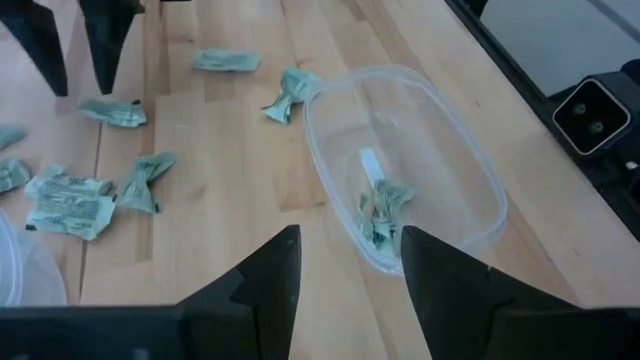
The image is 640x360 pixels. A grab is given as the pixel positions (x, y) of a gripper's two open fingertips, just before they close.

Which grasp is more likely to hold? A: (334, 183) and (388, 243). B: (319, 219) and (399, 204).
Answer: B

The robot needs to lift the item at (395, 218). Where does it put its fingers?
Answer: [[292, 221], [423, 210]]

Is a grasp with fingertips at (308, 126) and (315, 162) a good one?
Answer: No

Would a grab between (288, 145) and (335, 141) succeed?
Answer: Yes

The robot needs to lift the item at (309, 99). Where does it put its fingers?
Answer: [[289, 152], [342, 150]]

